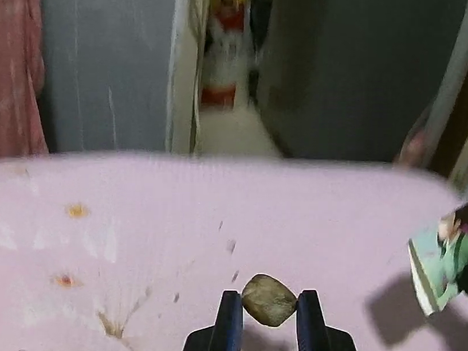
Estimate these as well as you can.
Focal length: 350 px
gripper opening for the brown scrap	20 millimetres
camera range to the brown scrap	119 millimetres
